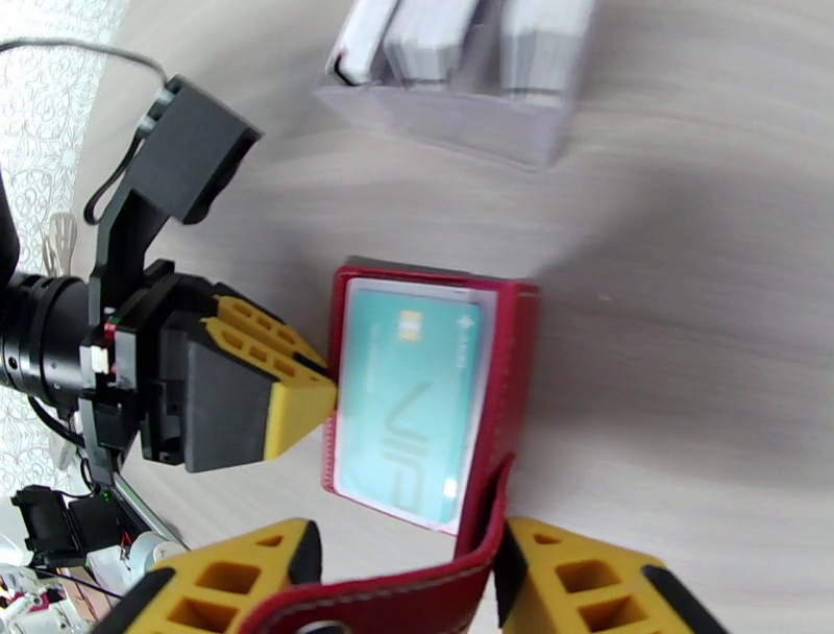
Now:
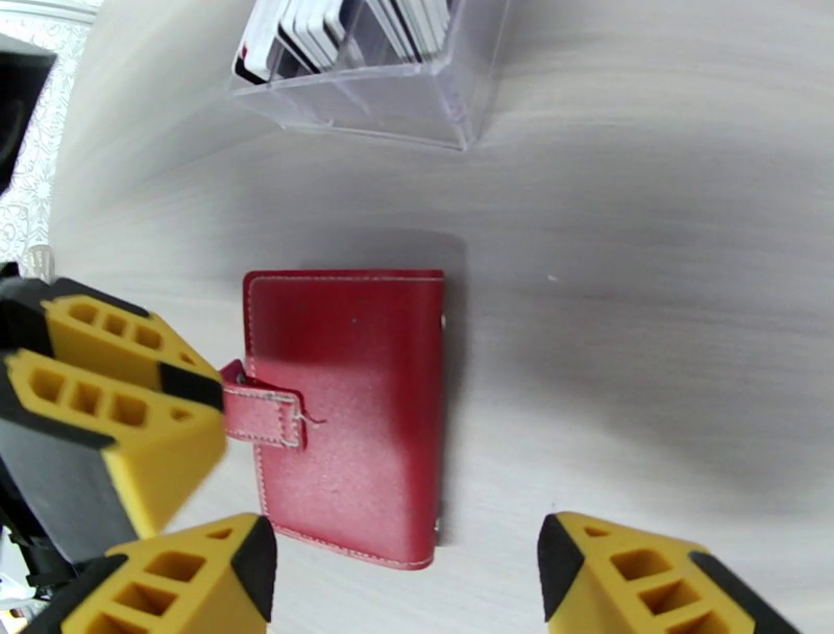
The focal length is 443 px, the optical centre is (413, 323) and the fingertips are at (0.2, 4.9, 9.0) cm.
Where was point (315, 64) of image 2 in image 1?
[409, 75]
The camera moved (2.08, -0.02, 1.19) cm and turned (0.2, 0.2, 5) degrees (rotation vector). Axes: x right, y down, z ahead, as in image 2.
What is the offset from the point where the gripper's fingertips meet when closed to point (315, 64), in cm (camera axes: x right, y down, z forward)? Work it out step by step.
Match in image 1: (409, 75)
Lens distortion: too large to triangulate
Depth by eye ≈ 10.6 cm
Right of the camera ≈ -2.8 cm
Down from the camera ≈ -7.4 cm
From the fingertips = (right, down, depth) - fingertips = (-2.8, -7.4, 10.6) - (0.2, 4.9, 9.0) = (-3.0, -12.3, 1.6) cm
Between the fingers? no
